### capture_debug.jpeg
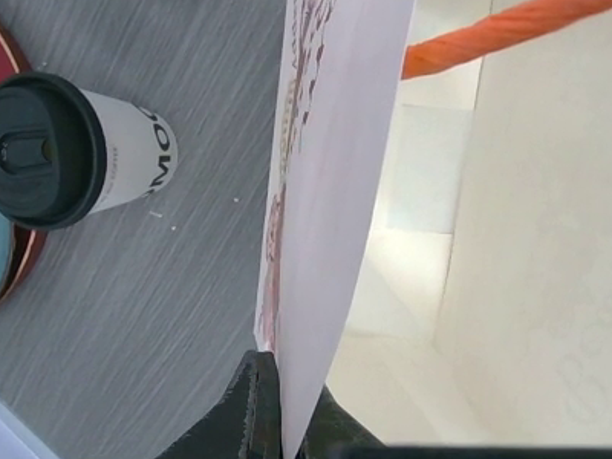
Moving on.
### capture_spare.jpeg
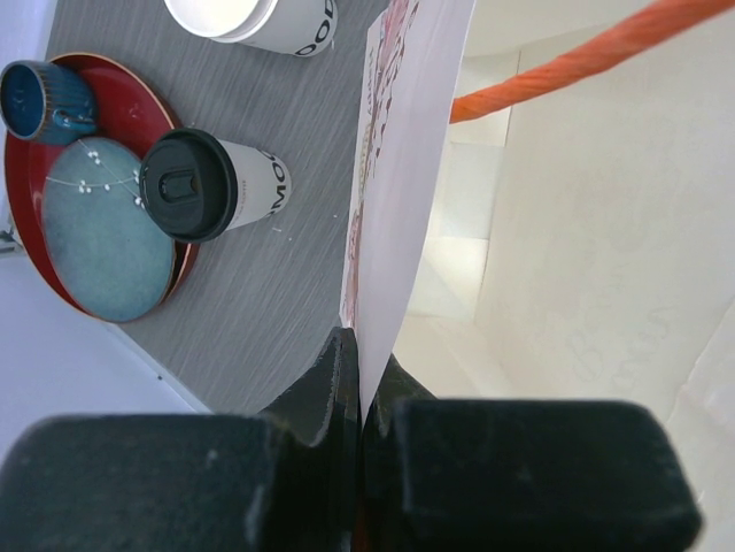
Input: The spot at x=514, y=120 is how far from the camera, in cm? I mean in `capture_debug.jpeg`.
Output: 34.9 cm
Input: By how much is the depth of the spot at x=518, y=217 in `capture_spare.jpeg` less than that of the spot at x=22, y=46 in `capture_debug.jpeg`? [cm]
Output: 10.2 cm
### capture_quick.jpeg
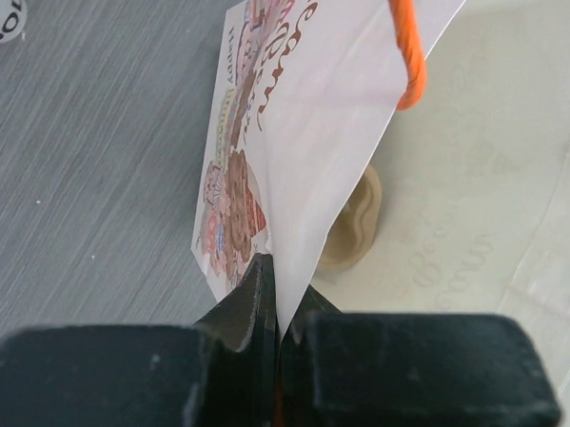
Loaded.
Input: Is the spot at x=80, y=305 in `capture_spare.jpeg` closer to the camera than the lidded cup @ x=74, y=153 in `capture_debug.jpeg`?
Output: No
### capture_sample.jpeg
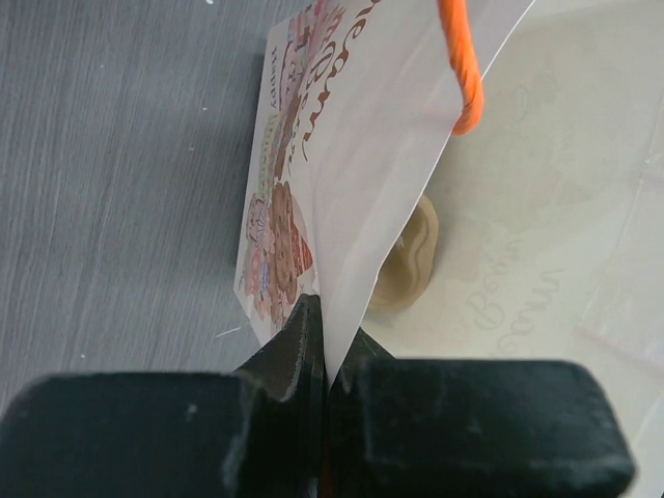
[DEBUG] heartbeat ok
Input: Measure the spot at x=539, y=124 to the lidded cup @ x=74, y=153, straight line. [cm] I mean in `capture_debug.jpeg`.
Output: 25.4 cm
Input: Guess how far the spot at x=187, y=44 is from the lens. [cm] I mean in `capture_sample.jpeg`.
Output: 31.9 cm
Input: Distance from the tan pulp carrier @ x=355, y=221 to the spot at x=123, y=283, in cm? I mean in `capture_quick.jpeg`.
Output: 25.3 cm
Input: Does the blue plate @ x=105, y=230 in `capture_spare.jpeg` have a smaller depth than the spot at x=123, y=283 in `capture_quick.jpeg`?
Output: No
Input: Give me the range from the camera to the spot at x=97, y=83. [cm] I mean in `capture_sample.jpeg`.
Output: 30.8 cm
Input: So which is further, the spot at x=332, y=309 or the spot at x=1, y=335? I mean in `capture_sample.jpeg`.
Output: The spot at x=1, y=335
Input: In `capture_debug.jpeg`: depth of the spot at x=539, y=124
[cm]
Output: 33.9 cm
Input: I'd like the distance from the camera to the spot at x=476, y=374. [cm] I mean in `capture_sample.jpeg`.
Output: 3.5 cm
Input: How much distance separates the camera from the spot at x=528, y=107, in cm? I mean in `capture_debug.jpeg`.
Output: 34.2 cm
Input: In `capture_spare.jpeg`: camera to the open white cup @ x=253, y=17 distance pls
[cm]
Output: 28.9 cm
